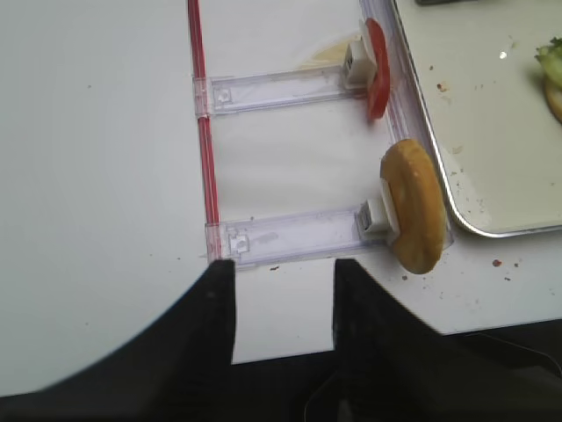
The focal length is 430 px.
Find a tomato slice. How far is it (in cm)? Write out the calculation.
Position in the image: (379, 90)
Edges: (377, 23), (379, 117)
Size in pixels = √((379 - 377)² + (117 - 23)²) = 94 px
Physical size ≈ 8.0 cm
Depth = focal length · physical size / size in pixels = 430 · 8.0 / 94 = 36.6 cm
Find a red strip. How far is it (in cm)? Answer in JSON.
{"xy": [205, 140], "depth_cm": 37.1}
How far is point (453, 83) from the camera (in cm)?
38.5
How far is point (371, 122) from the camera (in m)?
0.374
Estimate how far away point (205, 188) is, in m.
0.357
